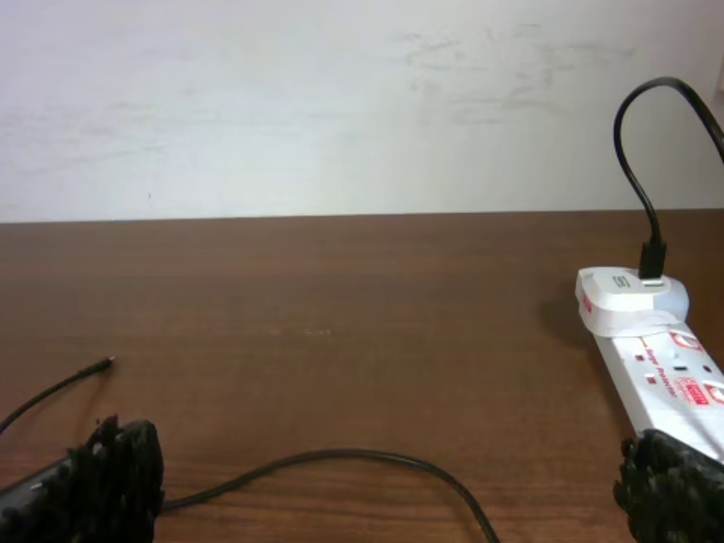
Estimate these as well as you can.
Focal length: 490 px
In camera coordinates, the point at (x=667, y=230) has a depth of 53.5 cm.
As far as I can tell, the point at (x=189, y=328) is 44.2 cm from the camera.
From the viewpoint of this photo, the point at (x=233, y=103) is 58.0 cm away.
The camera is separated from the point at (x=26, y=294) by 51.9 cm.
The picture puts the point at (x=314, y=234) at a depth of 59.7 cm.
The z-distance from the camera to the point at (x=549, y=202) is 59.5 cm.
